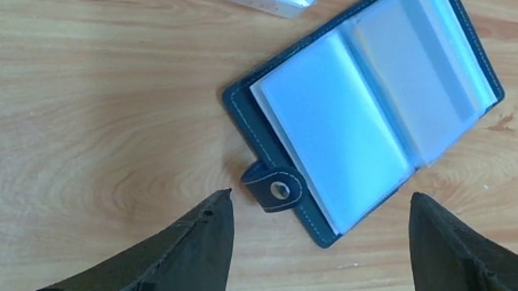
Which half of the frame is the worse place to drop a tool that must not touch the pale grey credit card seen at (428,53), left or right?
right
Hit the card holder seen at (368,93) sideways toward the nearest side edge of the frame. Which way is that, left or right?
right
